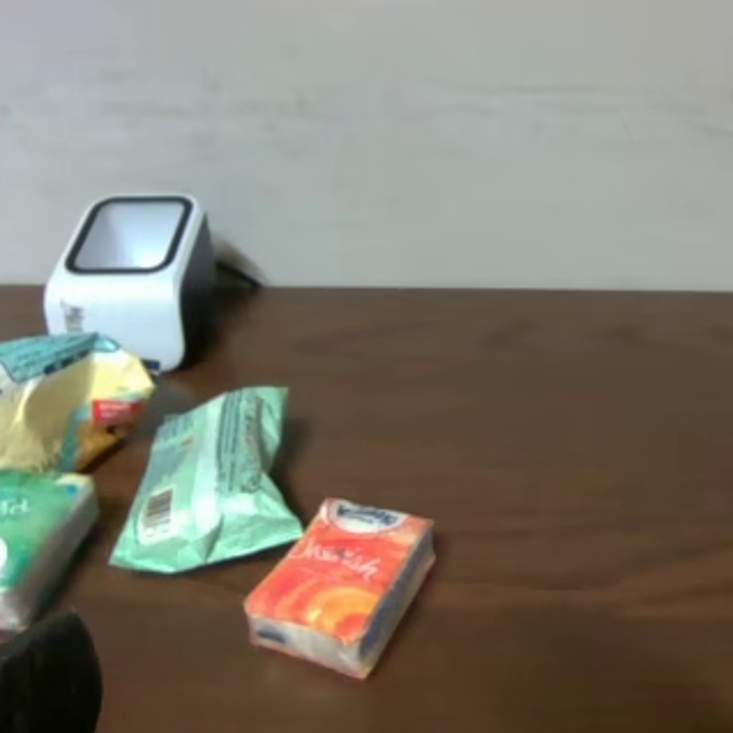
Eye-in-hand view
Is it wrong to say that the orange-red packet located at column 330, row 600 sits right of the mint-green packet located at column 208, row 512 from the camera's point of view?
no

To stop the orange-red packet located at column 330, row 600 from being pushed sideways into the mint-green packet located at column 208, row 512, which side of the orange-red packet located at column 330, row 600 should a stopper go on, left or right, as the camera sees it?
left

